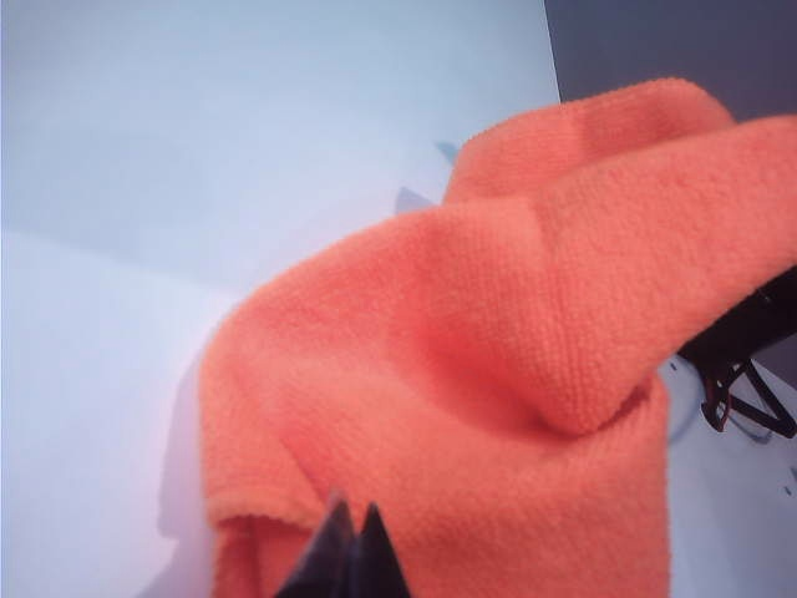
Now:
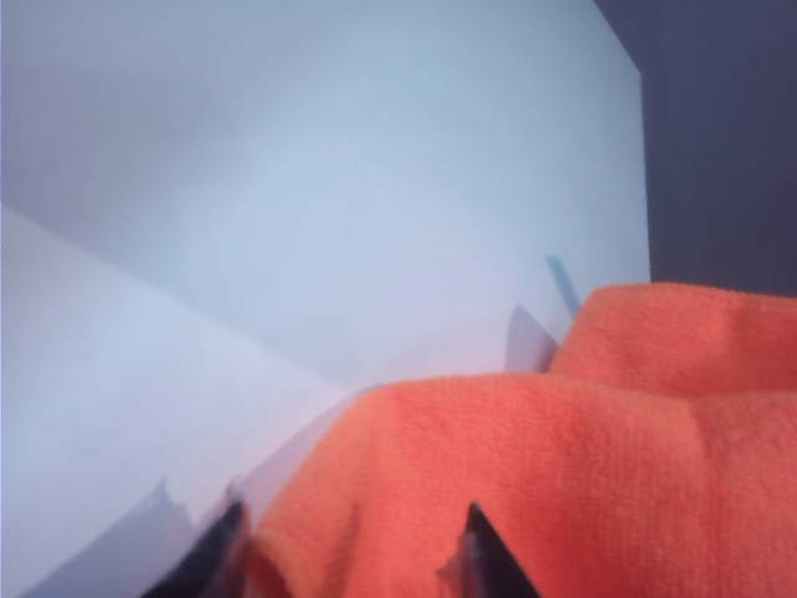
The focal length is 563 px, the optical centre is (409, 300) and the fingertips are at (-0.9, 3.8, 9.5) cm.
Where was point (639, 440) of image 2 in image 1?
[479, 246]
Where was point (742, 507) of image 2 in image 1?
[578, 272]
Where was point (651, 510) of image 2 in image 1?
[499, 304]
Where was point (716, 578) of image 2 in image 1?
[565, 344]
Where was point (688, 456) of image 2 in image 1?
[525, 245]
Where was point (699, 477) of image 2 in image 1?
[536, 259]
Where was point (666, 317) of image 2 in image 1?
[521, 145]
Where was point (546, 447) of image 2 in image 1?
[412, 284]
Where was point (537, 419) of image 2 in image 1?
[395, 265]
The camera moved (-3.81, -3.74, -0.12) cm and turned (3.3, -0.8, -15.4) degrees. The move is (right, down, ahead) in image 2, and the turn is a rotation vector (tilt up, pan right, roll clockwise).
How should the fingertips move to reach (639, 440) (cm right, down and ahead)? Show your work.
In image 1: (479, 246)
Lens distortion: small
Corrected for the turn = (479, 246) rotated by (-3.3, 0.8, 15.4) degrees = (494, 300)
Disparity in x = 494 − 639 = -145 px
Pixels from centre = 494 − 409 = 85 px
Depth = (focal length × move right − pixels from centre × move ahead) ÷ disparity = (563 × (-3.81) − 85 × (-0.12)) ÷ (-145) = (-2145.03 − (-10.2)) ÷ (-145) = -2134.83 ÷ (-145) = 14.7 cm
Right of the camera = (x − centre x) × depth ÷ focal length = (639 − 409) × 14.7 ÷ 563 = 6.0 cm
Down from the camera = (y − centre y) × depth ÷ focal length = (440 − 300) × 14.7 ÷ 563 = 3.7 cm
From the fingertips = (right, down, depth) − fingertips = (6.0, 3.7, 14.7) − (-0.9, 3.8, 9.5) = (6.9, -0.1, 5.2) cm
If I closed now, would that point be between the fingertips? no
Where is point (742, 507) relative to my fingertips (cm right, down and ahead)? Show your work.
In image 1: (578, 272)
Lens distortion: small
Corrected for the turn = (578, 272) rotated by (-3.3, 0.8, 15.4) degrees = (584, 351)
Disparity in x = 584 − 742 = -158 px
Pixels from centre = 584 − 409 = 175 px
Depth = (focal length × move right − pixels from centre × move ahead) ÷ disparity = (563 × (-3.81) − 175 × (-0.12)) ÷ (-158) = (-2145.03 − (-21)) ÷ (-158) = -2124.03 ÷ (-158) = 13.4 cm
Right of the camera = (x − centre x) × depth ÷ focal length = (742 − 409) × 13.4 ÷ 563 = 7.9 cm
Down from the camera = (y − centre y) × depth ÷ focal length = (507 − 300) × 13.4 ÷ 563 = 4.9 cm
From the fingertips = (right, down, depth) − fingertips = (7.9, 4.9, 13.4) − (-0.9, 3.8, 9.5) = (8.8, 1.1, 3.9) cm
If I closed now, would that point be between the fingertips? no
